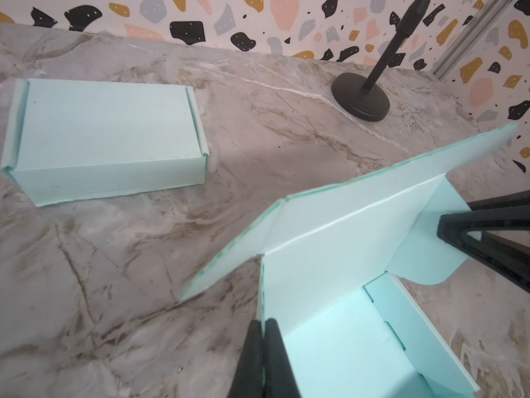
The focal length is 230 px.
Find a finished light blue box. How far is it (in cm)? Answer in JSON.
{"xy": [100, 139], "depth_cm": 20.5}
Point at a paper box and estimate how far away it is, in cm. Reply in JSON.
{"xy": [345, 235], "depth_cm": 13.5}
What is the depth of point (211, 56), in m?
0.38
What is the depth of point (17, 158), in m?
0.18
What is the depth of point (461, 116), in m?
0.53
